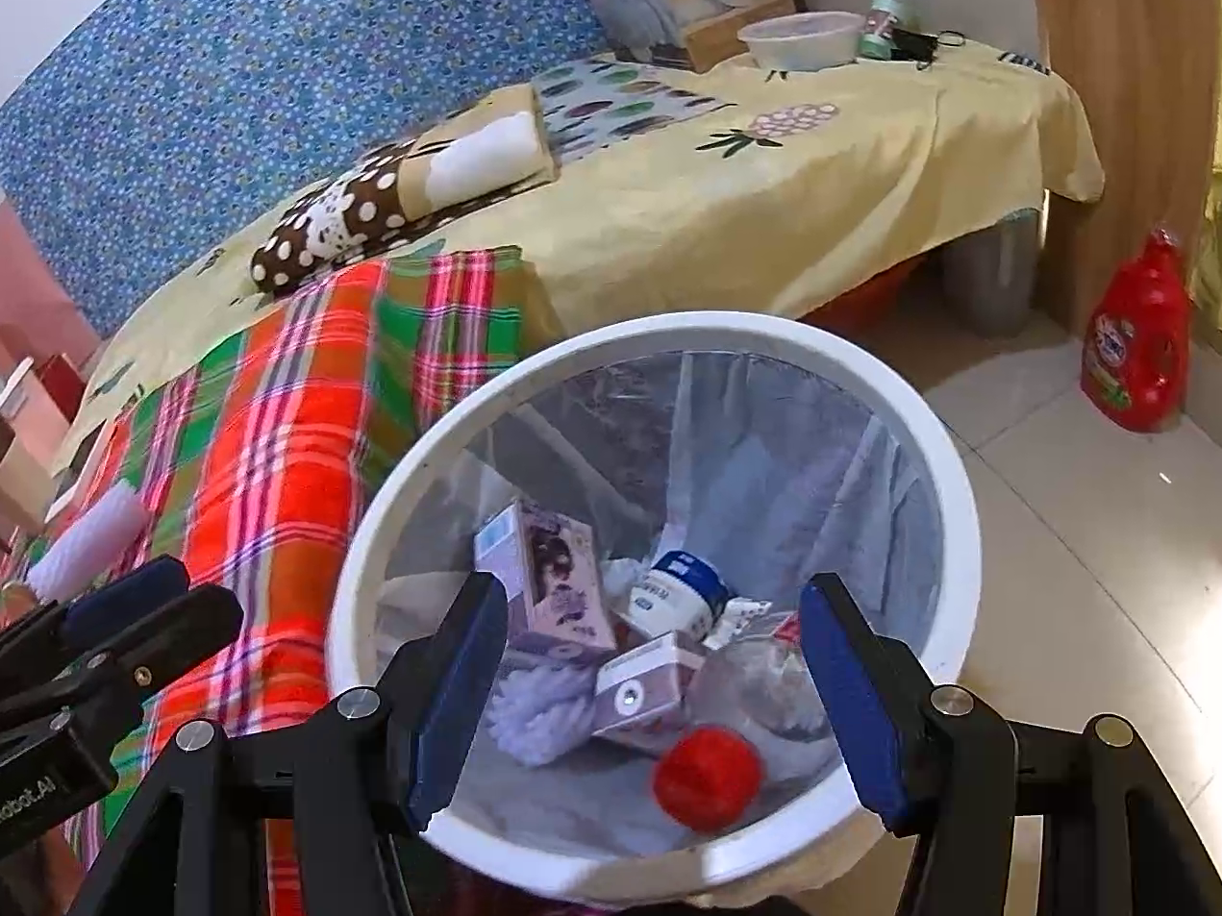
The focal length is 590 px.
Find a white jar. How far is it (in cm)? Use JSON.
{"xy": [676, 595], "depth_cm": 30.2}
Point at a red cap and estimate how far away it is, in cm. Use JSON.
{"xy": [707, 778], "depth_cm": 14.7}
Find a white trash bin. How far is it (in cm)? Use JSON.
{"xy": [940, 475], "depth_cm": 17.6}
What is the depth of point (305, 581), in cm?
23.0
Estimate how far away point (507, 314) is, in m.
0.524
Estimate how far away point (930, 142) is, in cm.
57.0
